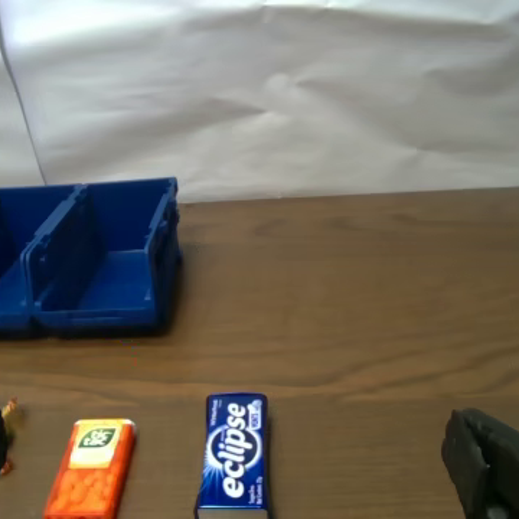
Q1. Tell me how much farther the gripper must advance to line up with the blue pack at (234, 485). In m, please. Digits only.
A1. 0.084

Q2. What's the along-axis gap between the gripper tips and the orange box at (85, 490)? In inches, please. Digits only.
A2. 3.6

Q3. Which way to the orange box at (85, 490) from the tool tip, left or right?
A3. left

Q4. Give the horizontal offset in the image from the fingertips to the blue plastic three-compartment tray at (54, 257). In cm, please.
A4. left 15.2

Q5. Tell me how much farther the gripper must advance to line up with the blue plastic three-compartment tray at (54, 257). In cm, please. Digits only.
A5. 27.3

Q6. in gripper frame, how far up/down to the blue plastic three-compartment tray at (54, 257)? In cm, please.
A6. down 10.8

